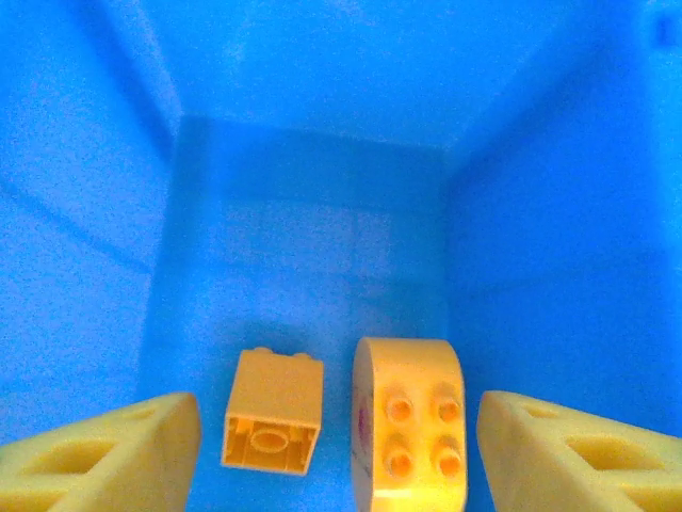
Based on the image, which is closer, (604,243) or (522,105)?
(604,243)

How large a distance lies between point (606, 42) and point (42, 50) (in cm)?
13.5

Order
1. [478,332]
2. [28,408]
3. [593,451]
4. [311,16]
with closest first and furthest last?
1. [593,451]
2. [28,408]
3. [311,16]
4. [478,332]

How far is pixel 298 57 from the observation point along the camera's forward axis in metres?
0.14

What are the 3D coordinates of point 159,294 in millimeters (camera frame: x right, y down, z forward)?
(-71, 15, 169)

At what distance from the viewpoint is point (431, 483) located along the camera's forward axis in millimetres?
128

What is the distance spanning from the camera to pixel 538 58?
0.13 m

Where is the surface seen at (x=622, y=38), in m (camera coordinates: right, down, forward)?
(0.070, -0.053, 0.101)

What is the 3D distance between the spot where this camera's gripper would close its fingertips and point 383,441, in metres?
0.04

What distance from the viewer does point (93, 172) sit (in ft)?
0.39

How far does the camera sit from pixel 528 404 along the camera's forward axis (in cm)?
8.1

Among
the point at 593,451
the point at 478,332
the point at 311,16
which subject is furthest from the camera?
the point at 478,332

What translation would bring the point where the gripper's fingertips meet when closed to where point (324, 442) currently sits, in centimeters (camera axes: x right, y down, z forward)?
(-0.5, 3.8, 7.3)

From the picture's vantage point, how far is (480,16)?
0.383 ft

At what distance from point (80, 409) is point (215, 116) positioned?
0.12 metres

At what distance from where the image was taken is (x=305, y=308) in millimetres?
176

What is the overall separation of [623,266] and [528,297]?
0.120 feet

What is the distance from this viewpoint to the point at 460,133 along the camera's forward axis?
0.17m

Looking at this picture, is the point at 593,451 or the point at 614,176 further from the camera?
the point at 614,176

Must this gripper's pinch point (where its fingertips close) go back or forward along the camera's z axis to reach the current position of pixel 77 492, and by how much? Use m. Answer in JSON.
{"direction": "back", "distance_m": 0.037}

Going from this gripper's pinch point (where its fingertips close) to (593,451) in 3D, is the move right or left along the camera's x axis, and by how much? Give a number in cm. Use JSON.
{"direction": "right", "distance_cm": 4.3}

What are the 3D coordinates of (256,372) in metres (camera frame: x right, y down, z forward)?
(-0.028, 0.041, 0.149)

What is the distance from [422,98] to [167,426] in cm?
13.4

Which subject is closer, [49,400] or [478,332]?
[49,400]

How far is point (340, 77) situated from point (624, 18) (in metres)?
0.08

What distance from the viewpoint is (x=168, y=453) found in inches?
3.06

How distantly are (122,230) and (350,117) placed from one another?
97 millimetres
